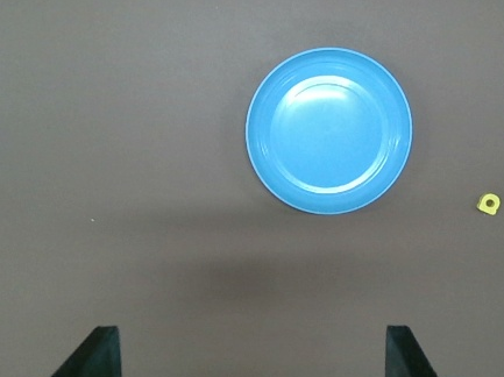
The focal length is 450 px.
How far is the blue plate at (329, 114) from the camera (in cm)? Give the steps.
True span ~ 19.7 cm
Edge pixels: (328, 48), (328, 213)
Apparent span = 213 - 48 = 165 px
Depth = focal length * true span / apparent span = 450 * 19.7 / 165 = 53.7 cm
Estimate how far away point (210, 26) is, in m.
0.54
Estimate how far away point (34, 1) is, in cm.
53.1
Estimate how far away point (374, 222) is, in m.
0.57
